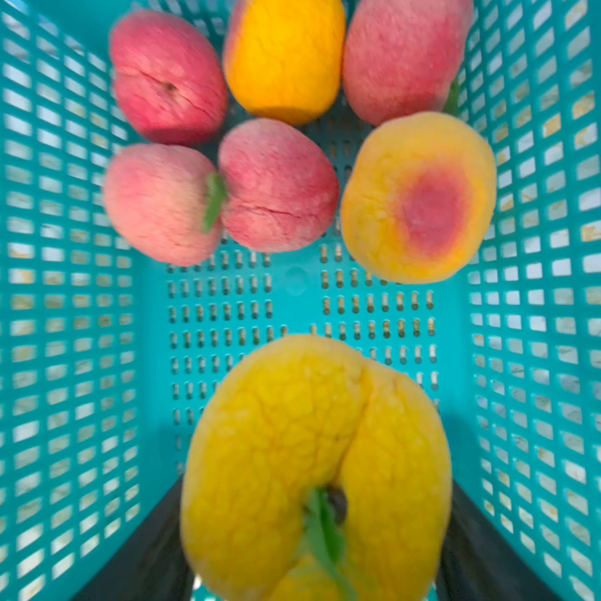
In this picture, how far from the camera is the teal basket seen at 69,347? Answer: 16.3 centimetres
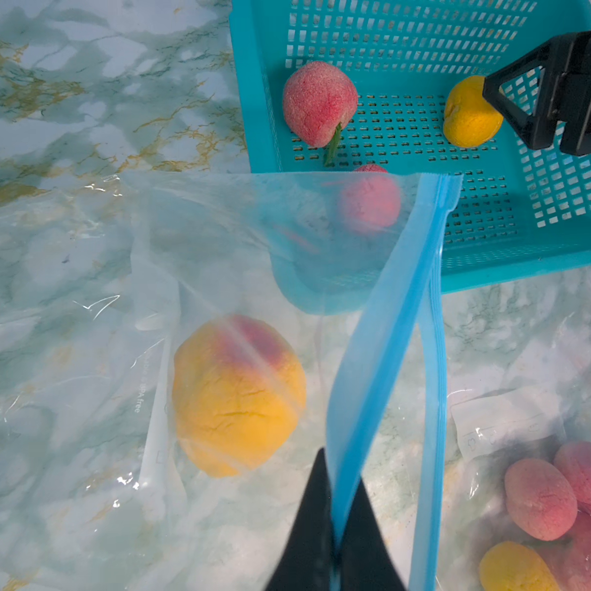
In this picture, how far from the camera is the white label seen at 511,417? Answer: 35.9 centimetres
